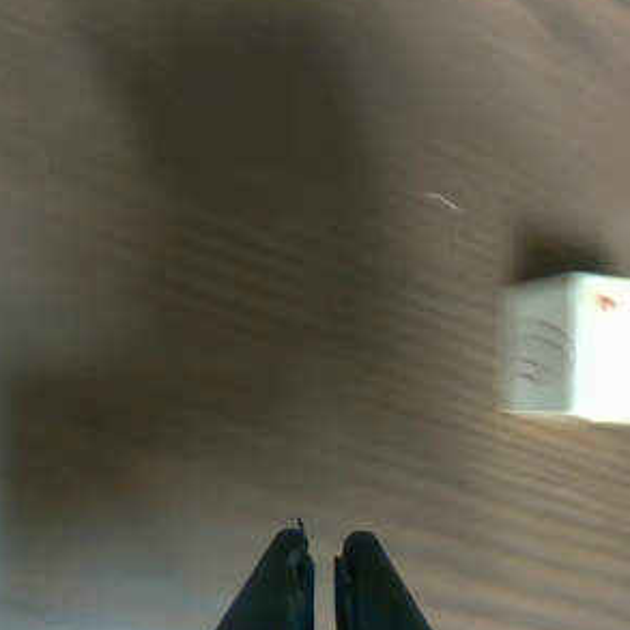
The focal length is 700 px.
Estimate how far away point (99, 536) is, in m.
0.14
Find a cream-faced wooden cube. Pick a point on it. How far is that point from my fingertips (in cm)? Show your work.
Where the fingertips would meet: at (318, 567), depth: about 9.5 cm
Cream-faced wooden cube: at (600, 330), depth: about 14.9 cm
Forward = object depth - fingertip depth = 14.9 - 9.5 = 5.4 cm
Right of the fingertips: about 6.0 cm
Down from the fingertips: about -3.2 cm
Distance = sqrt(forward^2 + right^2 + down^2) = sqrt(5.4^2 + 6.0^2 + (-3.2)^2) = 8.7 cm
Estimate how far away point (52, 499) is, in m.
0.14
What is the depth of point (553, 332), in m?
0.16
